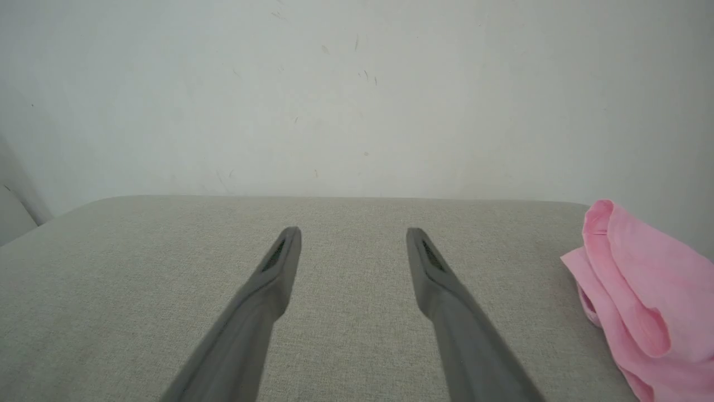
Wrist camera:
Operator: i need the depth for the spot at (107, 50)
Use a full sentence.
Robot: Measured from the camera, the spot at (107, 50) is 60.2 cm away.
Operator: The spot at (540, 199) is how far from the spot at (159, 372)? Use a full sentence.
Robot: The segment joining the spot at (159, 372) and the spot at (540, 199) has a length of 70.0 cm.
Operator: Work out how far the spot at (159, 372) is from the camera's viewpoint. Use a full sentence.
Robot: From the lens, the spot at (159, 372) is about 22.8 cm away.
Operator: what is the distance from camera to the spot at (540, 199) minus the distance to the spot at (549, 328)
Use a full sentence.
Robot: The distance from the camera to the spot at (540, 199) exceeds that to the spot at (549, 328) by 35.6 cm.
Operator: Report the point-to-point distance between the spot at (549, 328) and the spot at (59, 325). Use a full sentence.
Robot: The actual distance between the spot at (549, 328) and the spot at (59, 325) is close to 48.6 cm.
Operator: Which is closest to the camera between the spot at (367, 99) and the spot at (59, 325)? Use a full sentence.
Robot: In this photo, of the spot at (367, 99) and the spot at (59, 325), the one closer to the camera is the spot at (59, 325).
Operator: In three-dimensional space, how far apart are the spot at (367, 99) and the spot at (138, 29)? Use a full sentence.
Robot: Measured point to point, the spot at (367, 99) and the spot at (138, 29) are 51.4 cm apart.
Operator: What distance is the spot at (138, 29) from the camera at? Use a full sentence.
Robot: The estimated depth of the spot at (138, 29) from the camera is 56.9 cm.
